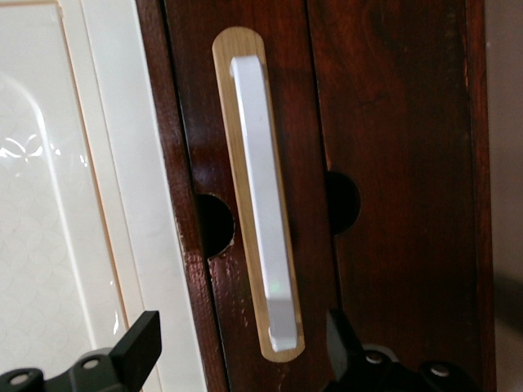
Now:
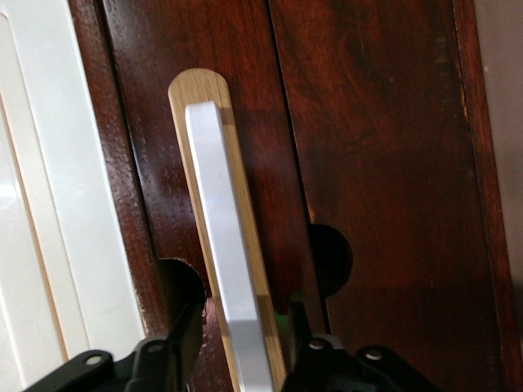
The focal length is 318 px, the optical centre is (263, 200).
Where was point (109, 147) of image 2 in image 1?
[159, 92]
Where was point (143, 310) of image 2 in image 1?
[181, 236]
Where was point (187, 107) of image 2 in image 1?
[233, 58]
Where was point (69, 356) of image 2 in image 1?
[116, 271]
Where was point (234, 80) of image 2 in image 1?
[269, 40]
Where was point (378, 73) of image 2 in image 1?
[395, 42]
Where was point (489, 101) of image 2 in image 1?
[488, 73]
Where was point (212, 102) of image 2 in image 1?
[255, 56]
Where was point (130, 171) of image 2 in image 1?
[175, 114]
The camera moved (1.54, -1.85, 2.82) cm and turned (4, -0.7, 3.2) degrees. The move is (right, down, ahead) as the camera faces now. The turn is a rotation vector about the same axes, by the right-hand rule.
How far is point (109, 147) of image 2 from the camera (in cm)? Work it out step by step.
In image 1: (159, 92)
Lens distortion: small
Without the rotation = (159, 92) rotated by (-4, 0.7, -3.2) degrees = (160, 122)
Shift in x = 160 − 109 = 51 px
Pixels from centre = 160 − 263 = -103 px
Depth = (focal length × move right − pixels from centre × move ahead) / shift = (318 × 1.54 − (-103) × 2.82) / 51 = (489.72 − (-290.46)) / 51 = 780.18 / 51 = 15.3 cm
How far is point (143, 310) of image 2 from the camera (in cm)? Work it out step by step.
In image 1: (181, 236)
Lens distortion: small
Without the rotation = (181, 236) rotated by (-4, 0.7, -3.2) degrees = (187, 263)
Shift in y = 263 − 310 = -47 px
Pixels from centre = 263 − 200 = 63 px
Depth = (focal length × move down − pixels from centre × move ahead) / shift = (318 × (-1.85) − 63 × 2.82) / (-47) = (-588.3 − 177.66) / (-47) = -765.96 / (-47) = 16.3 cm
